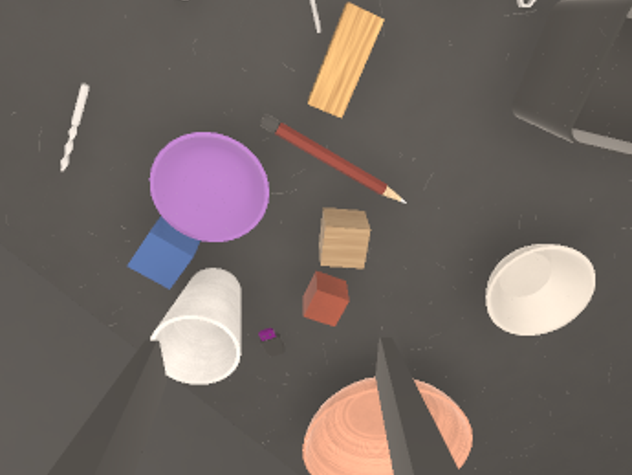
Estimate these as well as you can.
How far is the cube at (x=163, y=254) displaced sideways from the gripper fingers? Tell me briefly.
9.6 centimetres to the left, roughly.
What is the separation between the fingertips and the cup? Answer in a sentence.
The fingertips are 24.8 centimetres from the cup.
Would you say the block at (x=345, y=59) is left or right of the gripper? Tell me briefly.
Easy: right.
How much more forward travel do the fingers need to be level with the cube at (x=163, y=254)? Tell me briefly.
Close to 18.2 centimetres.
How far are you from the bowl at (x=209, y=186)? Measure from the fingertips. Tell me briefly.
About 22.6 centimetres straight-line.
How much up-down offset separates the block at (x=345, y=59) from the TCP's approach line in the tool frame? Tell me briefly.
Around 6.2 centimetres up, I think.
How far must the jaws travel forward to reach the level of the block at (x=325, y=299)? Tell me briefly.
About 18.9 centimetres.
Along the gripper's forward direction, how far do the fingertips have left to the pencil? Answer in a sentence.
The pencil is 21.0 centimetres ahead.
